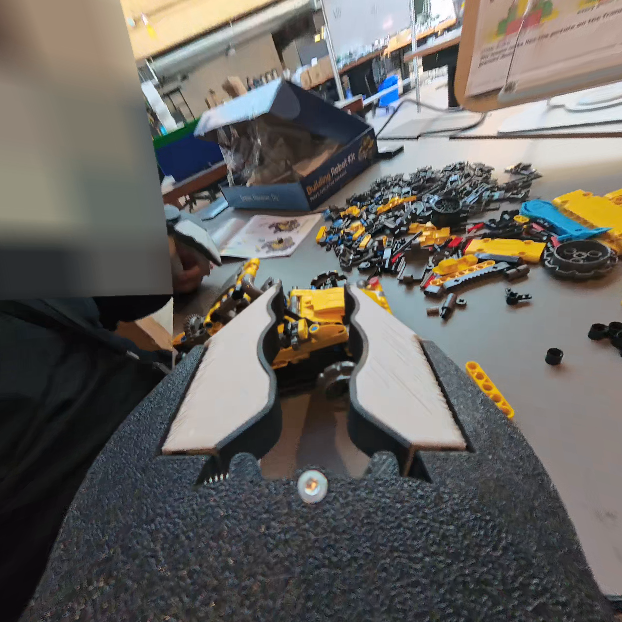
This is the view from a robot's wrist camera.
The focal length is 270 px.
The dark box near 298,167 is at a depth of 50 cm.
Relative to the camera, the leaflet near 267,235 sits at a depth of 48 cm.
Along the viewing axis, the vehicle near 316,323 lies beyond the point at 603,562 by 8 cm.
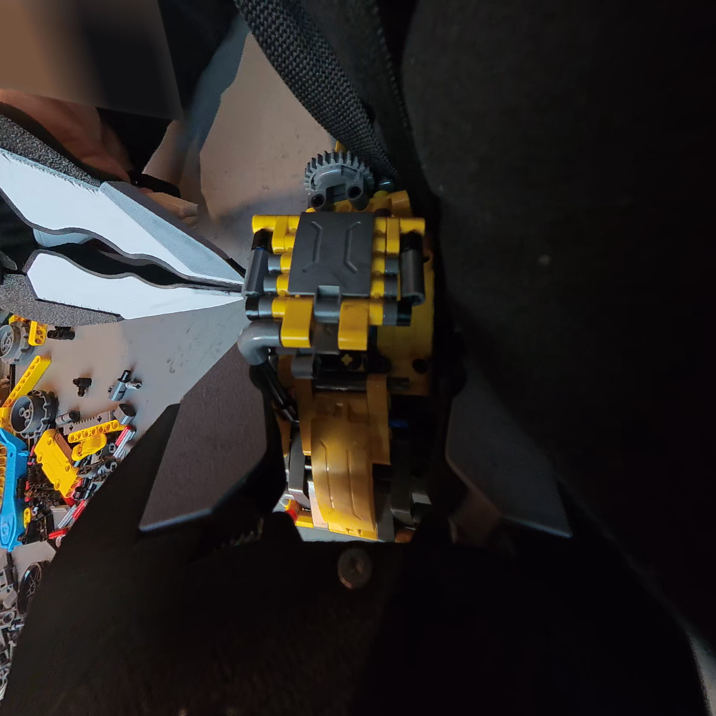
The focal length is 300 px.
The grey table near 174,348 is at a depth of 22 cm.
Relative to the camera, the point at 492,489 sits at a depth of 7 cm.
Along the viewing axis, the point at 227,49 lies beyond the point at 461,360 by 14 cm.
